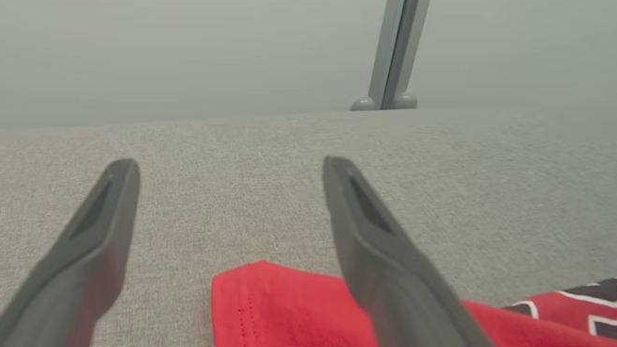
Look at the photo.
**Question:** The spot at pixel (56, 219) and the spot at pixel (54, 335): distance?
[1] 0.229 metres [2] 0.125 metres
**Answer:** 1

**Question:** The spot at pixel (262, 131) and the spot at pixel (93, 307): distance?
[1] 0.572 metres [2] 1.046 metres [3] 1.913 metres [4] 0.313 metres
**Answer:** 4

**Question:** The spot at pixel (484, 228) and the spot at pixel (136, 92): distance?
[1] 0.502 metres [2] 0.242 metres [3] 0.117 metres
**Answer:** 1

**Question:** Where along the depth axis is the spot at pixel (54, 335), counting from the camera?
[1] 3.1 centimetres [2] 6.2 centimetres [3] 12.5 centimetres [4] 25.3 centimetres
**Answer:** 2

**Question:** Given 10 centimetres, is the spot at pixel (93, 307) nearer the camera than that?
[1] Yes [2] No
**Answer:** 1

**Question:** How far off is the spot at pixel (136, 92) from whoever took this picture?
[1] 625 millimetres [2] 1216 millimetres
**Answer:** 1

